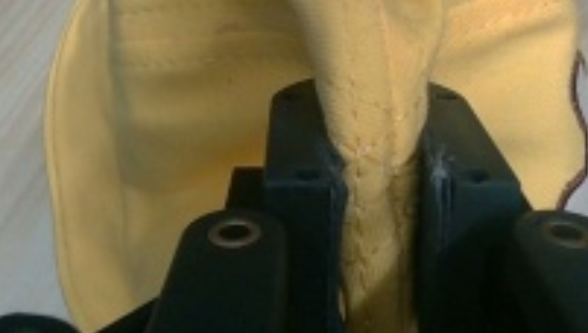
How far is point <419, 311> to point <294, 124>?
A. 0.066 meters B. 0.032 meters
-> B. 0.032 meters
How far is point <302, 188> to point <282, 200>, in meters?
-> 0.003 meters
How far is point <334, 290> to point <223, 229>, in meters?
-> 0.017 meters
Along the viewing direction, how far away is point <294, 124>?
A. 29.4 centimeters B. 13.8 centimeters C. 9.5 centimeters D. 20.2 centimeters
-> C. 9.5 centimeters
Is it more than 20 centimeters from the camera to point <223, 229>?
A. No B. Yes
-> A. No
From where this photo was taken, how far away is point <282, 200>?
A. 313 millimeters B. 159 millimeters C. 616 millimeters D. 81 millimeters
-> D. 81 millimeters
